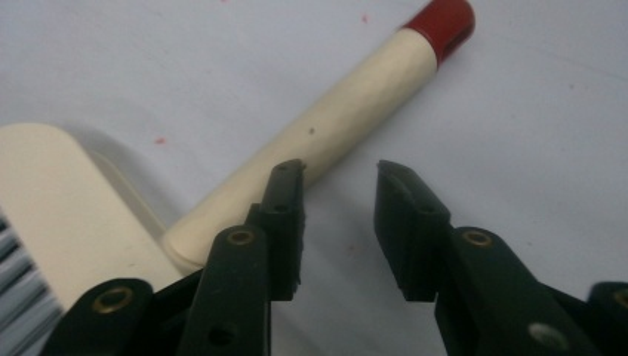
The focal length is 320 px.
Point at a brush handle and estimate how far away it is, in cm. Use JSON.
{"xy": [359, 103], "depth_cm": 12.2}
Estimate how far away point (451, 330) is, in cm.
6.7
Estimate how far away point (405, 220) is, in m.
0.078
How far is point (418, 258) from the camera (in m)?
0.074
